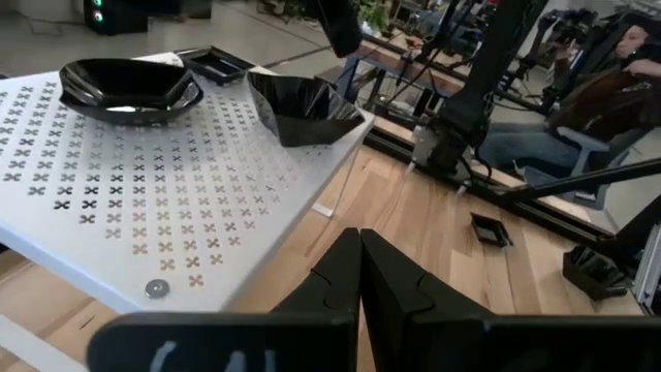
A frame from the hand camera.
[INFO] estimated 3D distance, the spot at pixel [283, 78] to the spot at pixel [86, 182]: 19.0cm
[INFO] depth at the spot at pixel [518, 166]: 195.7cm
[INFO] the spot at pixel [257, 90] depth from viewpoint: 28.8cm
[INFO] the spot at pixel [605, 161] rearward offset from the spot at pixel [45, 280]: 145.3cm
[INFO] farther from camera (the spot at pixel [283, 78] vs the spot at pixel [86, 182]): The spot at pixel [283, 78]
[INFO] measured depth of the spot at pixel [502, 39]: 50.0cm
[INFO] distance between the spot at pixel [502, 39] and the spot at pixel [45, 280]: 62.6cm
[INFO] range the spot at pixel [605, 161] to the spot at pixel [257, 90]: 208.6cm
